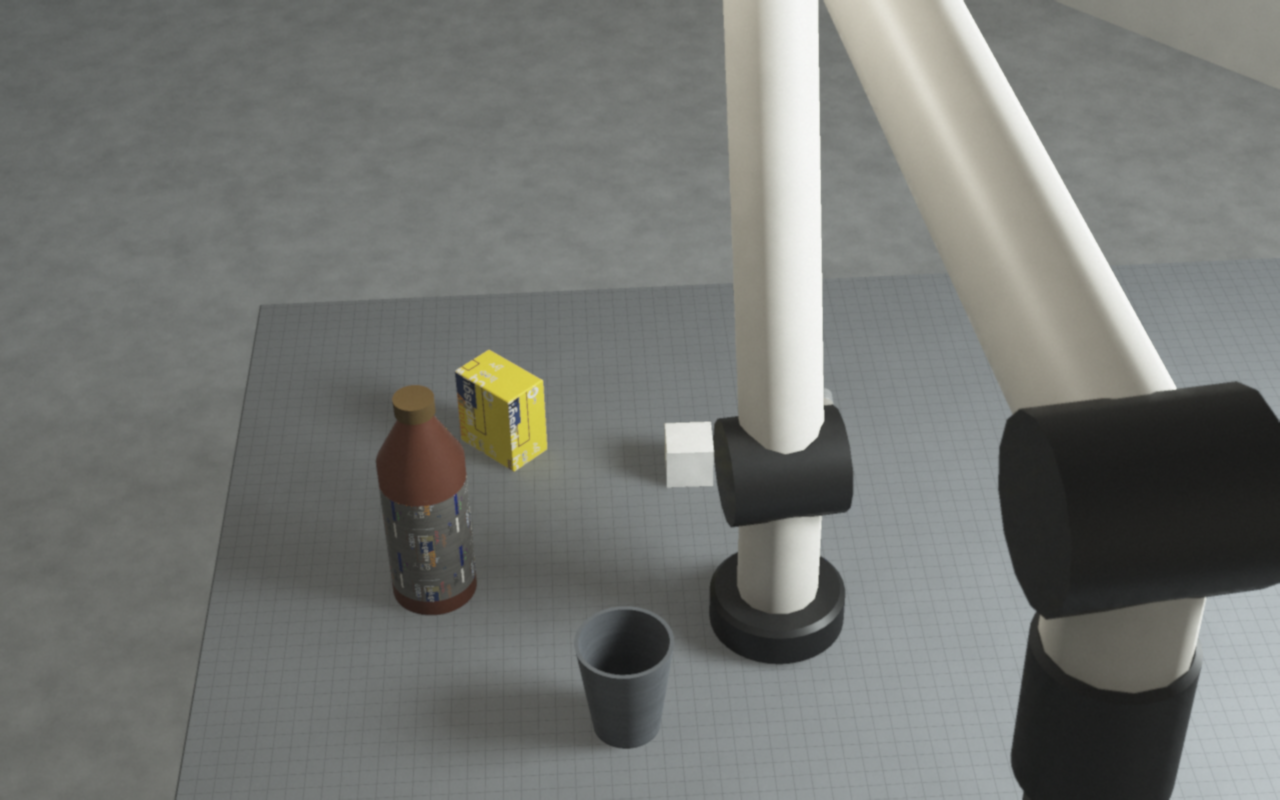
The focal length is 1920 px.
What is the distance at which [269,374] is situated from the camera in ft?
5.601

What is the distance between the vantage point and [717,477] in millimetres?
1387

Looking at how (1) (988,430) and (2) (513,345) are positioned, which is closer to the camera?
(1) (988,430)

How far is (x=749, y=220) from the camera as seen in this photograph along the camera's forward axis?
125.6cm

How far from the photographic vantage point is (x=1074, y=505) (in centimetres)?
66.4

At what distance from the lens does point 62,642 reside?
2407 mm

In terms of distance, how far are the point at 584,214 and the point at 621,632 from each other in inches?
73.17

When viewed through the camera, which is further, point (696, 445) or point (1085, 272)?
point (696, 445)

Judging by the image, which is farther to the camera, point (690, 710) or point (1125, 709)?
point (690, 710)

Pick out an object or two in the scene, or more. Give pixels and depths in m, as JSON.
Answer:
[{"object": "cup", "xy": [625, 652], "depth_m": 1.370}, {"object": "block", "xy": [689, 454], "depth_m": 1.556}]

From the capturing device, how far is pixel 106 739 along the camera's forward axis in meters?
2.280

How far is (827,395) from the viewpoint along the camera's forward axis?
1.644 m

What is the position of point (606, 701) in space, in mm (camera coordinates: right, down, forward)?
(-23, 208, 1322)

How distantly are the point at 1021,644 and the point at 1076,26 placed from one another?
244.2 centimetres

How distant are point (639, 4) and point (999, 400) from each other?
7.358 feet

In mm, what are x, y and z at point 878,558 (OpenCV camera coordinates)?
(187, 125, 1507)

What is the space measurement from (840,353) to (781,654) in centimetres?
39.2

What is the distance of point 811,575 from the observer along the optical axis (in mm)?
1404
